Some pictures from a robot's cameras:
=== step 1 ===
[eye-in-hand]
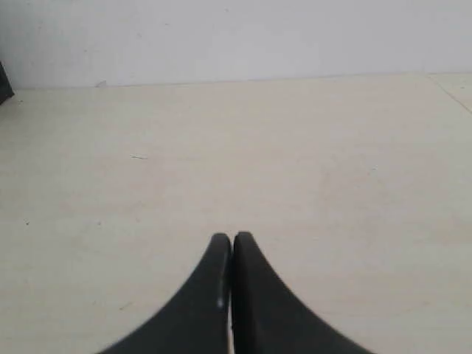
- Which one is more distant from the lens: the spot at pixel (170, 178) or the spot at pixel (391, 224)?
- That's the spot at pixel (170, 178).
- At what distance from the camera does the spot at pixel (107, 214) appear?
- Depth: 38.9 centimeters.
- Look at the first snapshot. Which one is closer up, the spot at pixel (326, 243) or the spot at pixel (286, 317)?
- Going with the spot at pixel (286, 317).
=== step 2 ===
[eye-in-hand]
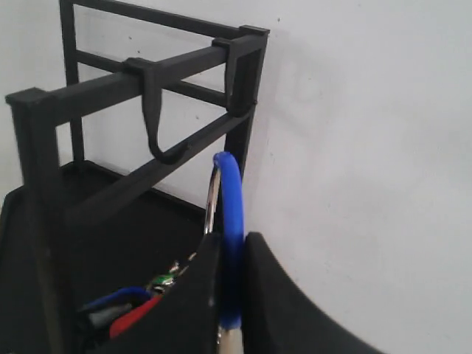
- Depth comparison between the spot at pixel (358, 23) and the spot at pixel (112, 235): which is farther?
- The spot at pixel (112, 235), I'd say.
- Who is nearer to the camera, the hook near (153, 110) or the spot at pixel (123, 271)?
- It looks like the hook near (153, 110) is nearer.
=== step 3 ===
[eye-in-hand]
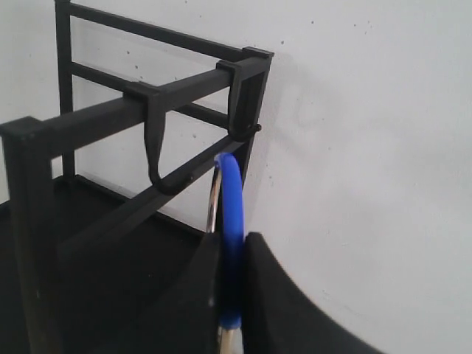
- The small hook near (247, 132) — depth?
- 28.7 centimeters or so.
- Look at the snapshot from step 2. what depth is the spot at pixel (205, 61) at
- Close to 21.8 centimeters.
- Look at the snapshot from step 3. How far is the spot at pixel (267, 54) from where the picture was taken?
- Depth: 28.1 centimeters.
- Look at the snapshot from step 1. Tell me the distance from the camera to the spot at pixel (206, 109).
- About 58.2 centimeters.
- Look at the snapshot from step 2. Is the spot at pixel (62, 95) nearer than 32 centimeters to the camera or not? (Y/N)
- Y.
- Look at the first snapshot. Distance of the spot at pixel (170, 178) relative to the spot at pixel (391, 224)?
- roughly 24.7 centimeters
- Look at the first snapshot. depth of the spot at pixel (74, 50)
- About 62.6 centimeters.
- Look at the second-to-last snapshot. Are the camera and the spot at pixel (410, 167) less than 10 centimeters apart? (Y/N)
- N.
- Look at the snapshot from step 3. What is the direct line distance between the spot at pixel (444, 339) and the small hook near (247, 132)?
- They're about 27.0 centimeters apart.
